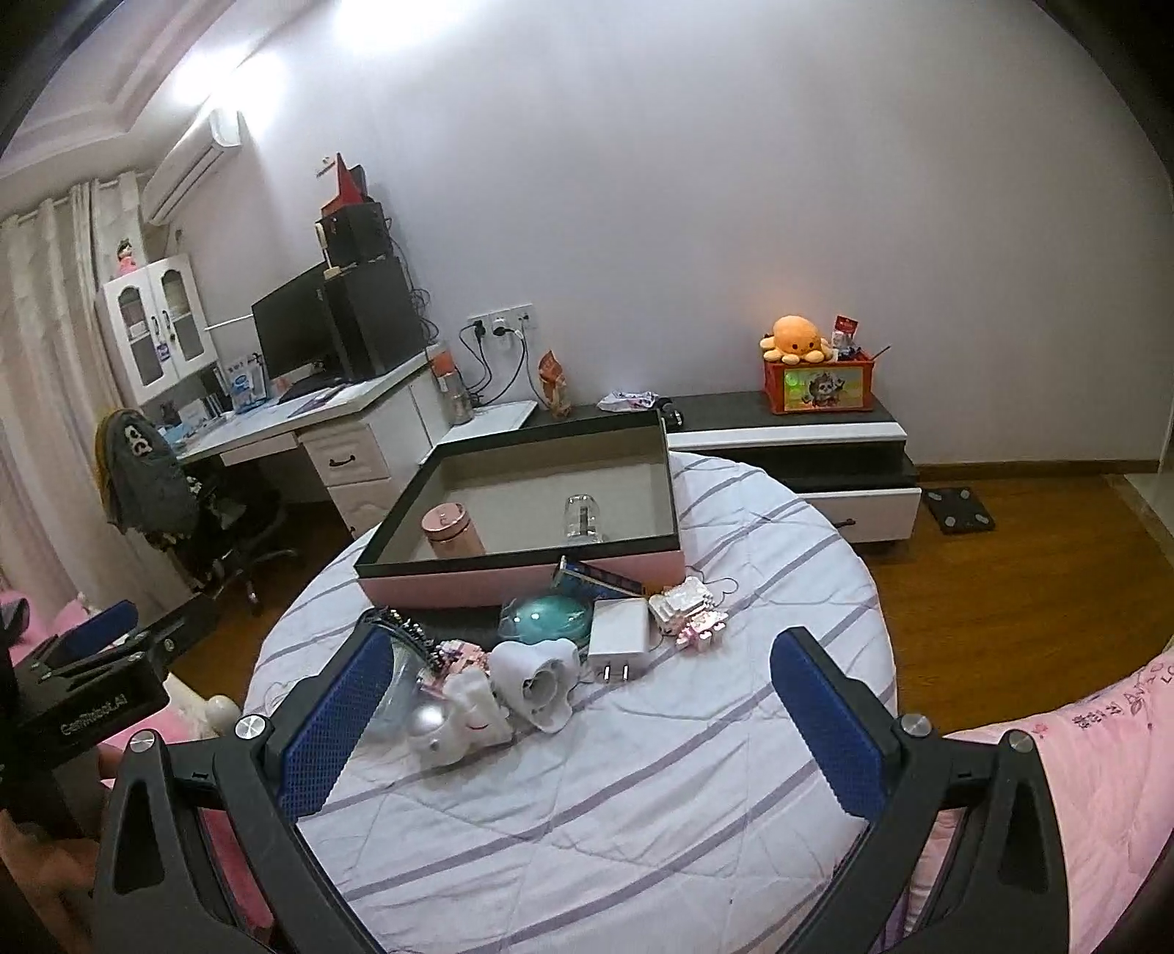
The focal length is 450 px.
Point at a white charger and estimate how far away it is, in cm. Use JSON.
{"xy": [619, 634], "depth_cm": 30.1}
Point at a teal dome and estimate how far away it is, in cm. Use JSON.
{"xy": [549, 617], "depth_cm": 32.0}
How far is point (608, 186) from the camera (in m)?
1.152
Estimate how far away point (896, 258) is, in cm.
104.4
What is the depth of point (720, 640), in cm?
29.7
